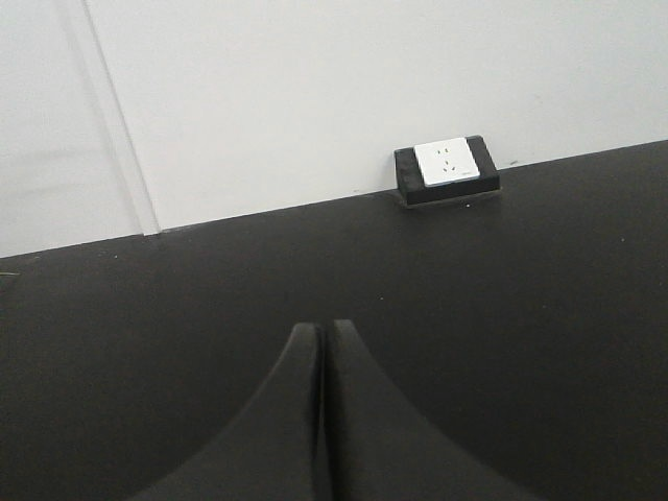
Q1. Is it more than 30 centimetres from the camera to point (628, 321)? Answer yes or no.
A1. Yes.

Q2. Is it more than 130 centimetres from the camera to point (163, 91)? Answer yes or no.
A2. No.

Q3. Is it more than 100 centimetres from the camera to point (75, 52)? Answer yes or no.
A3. No.

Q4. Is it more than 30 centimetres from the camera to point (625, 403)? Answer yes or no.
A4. Yes.

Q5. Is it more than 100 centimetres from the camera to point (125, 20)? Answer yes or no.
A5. No.

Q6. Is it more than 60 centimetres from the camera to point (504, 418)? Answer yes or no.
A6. No.

